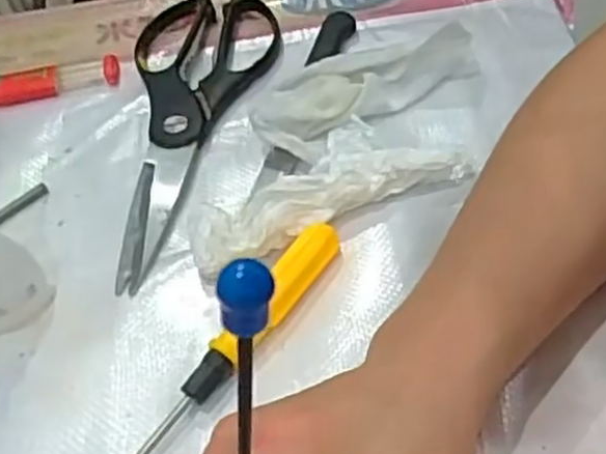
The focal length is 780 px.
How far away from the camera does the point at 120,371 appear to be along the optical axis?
0.36 metres

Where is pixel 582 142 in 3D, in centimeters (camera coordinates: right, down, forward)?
(11.8, -3.6, 31.9)

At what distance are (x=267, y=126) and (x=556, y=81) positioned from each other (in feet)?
0.50

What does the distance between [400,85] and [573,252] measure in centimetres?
17.4

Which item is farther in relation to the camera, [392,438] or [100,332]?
[100,332]

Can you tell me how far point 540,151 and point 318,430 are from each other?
17.1 centimetres

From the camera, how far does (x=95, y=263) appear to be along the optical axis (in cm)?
40.6

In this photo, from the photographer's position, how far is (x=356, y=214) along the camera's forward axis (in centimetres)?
38.9

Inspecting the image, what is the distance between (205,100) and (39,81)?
0.345 ft

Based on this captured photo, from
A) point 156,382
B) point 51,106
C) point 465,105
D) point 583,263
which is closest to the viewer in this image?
point 583,263

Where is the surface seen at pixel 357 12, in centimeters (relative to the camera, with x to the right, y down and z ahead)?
(3.6, -13.8, 50.6)

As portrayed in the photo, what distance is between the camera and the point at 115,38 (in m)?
0.53

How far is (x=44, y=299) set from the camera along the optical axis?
1.277 ft

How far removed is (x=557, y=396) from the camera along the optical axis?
31.4 cm

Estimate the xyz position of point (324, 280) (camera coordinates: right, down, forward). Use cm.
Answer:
(1.0, 2.5, 36.8)

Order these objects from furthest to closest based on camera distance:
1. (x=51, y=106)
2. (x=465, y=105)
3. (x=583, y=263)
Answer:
(x=51, y=106) > (x=465, y=105) > (x=583, y=263)

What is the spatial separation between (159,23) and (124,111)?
7.5 cm

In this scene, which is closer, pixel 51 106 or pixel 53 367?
pixel 53 367

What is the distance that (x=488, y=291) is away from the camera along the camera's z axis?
0.29 meters

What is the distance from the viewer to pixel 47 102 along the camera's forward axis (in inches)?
19.24

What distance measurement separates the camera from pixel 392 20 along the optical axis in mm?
501

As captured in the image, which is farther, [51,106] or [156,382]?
[51,106]

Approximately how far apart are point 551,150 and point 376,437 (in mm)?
161
